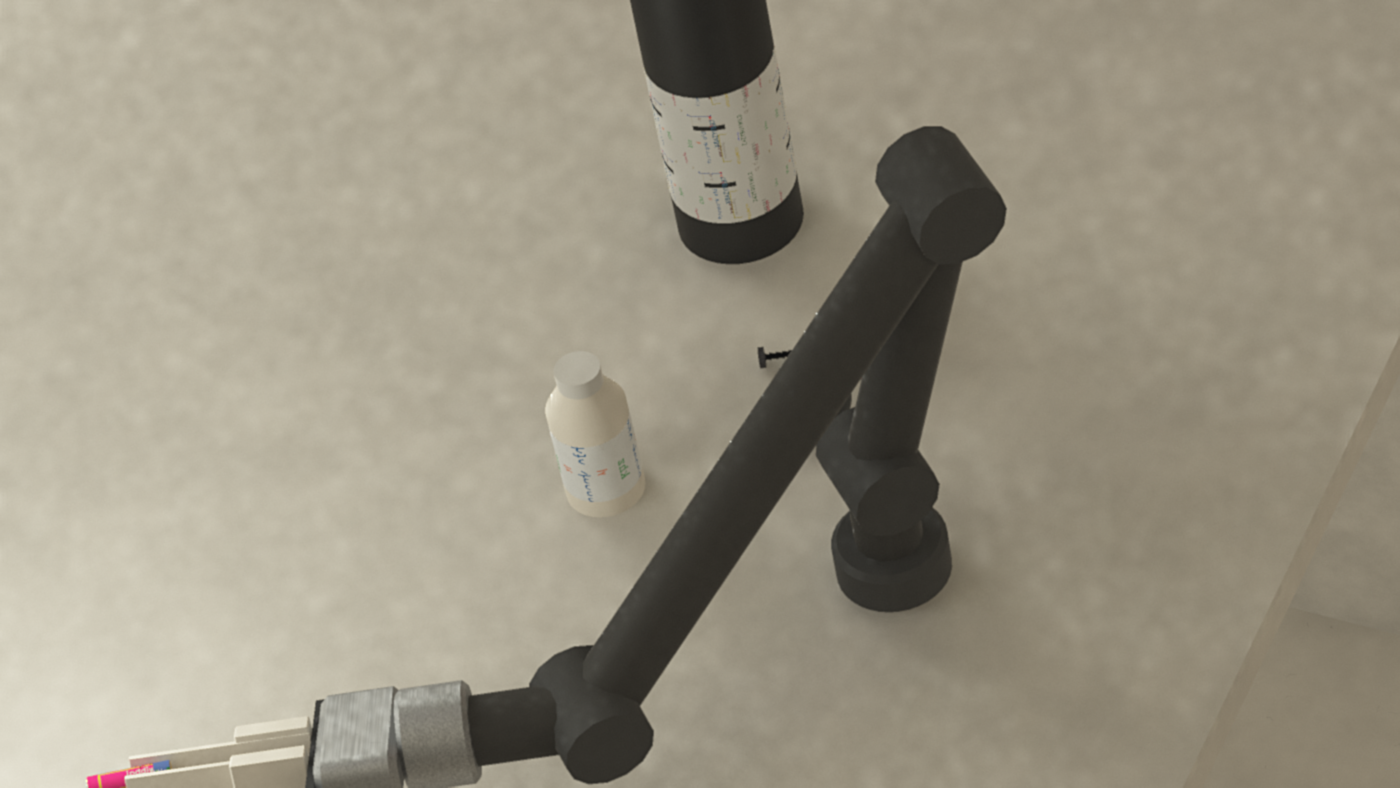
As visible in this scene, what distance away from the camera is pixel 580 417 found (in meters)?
2.656

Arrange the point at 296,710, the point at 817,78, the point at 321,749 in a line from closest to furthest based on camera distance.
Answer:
the point at 321,749, the point at 296,710, the point at 817,78

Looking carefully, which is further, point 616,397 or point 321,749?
point 616,397

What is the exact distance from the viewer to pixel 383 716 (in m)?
2.478

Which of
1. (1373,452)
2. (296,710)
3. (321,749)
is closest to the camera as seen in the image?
(321,749)

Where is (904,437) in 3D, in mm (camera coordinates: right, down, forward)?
(124, 26, 2536)

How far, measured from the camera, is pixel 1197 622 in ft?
8.473

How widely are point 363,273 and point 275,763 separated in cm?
54.1

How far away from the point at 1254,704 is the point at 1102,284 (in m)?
0.884

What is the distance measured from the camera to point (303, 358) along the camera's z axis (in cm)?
285.7

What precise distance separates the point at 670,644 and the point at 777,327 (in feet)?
1.342

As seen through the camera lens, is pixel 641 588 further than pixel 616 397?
No

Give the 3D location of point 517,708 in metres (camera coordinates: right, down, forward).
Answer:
(-0.107, 0.185, 2.459)

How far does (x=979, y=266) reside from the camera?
282.3 centimetres

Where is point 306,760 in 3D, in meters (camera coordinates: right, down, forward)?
(-0.231, 0.216, 2.461)

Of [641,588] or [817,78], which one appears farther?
[817,78]

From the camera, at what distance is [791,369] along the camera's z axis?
2.441 metres

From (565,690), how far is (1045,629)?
1.068 ft

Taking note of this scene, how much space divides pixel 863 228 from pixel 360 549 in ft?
1.376

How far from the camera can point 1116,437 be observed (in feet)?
8.851

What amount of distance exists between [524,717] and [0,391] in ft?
1.960

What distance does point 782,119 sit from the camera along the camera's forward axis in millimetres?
2803

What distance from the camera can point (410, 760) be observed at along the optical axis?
2.451 m
